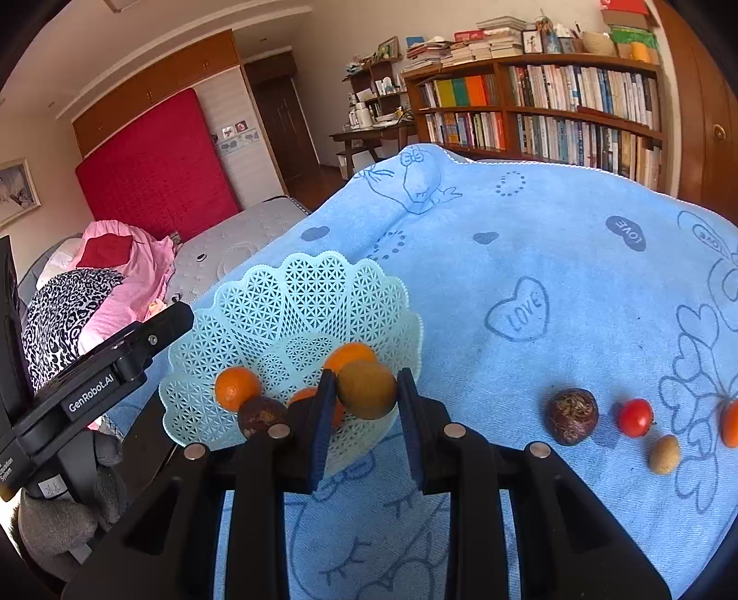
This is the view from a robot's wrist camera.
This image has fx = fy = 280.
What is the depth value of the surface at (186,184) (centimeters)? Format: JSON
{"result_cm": 247.0}
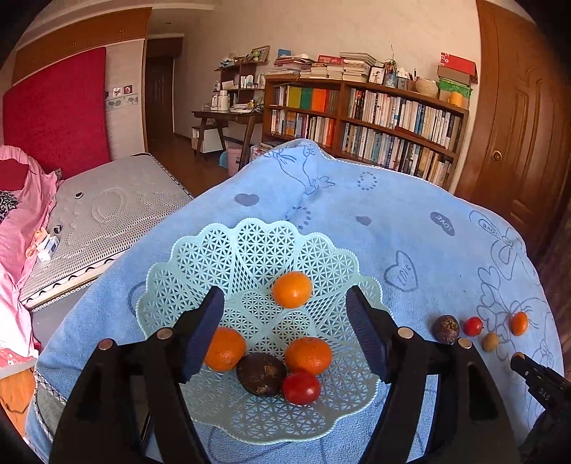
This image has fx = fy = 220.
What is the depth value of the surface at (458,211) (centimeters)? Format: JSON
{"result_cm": 43.8}
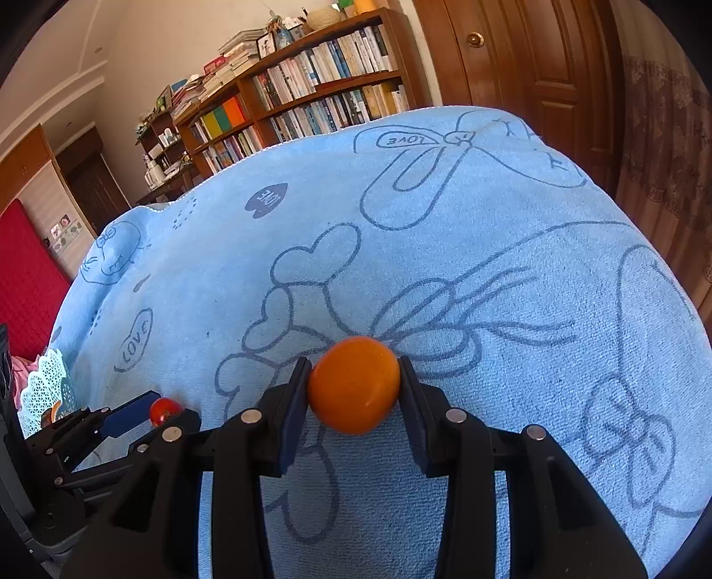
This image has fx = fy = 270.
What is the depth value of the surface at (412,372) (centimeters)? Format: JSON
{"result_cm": 10.3}
